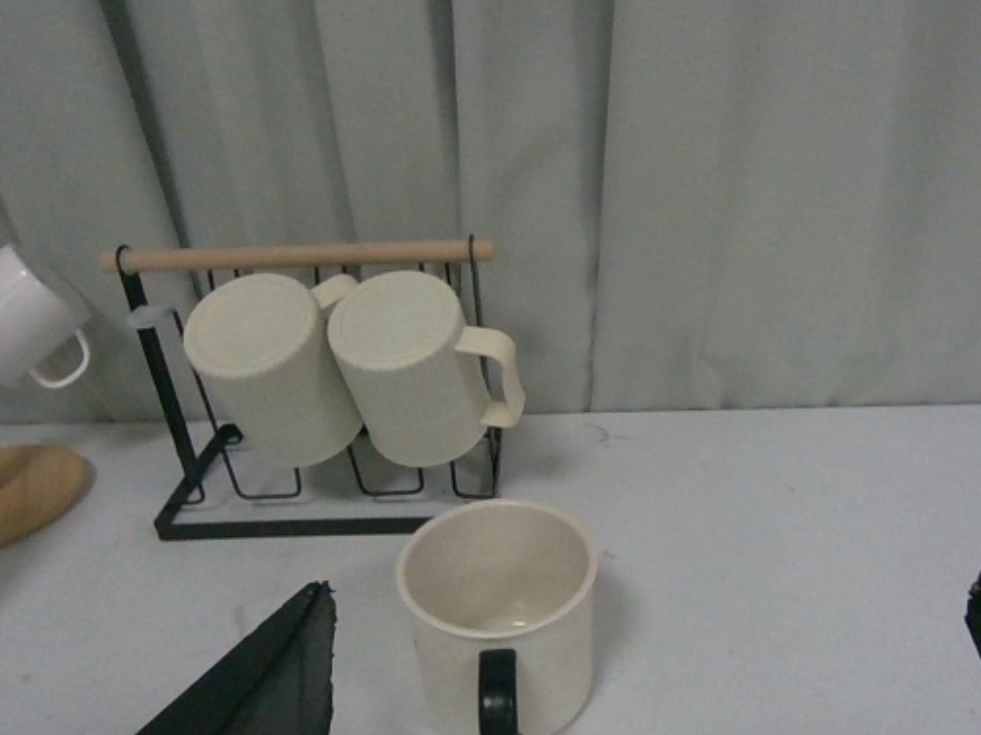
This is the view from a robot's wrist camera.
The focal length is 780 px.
- How far is the cup at x=505, y=610 from the end effector fingertips, in inches? Format: JSON
- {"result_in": 14.1}
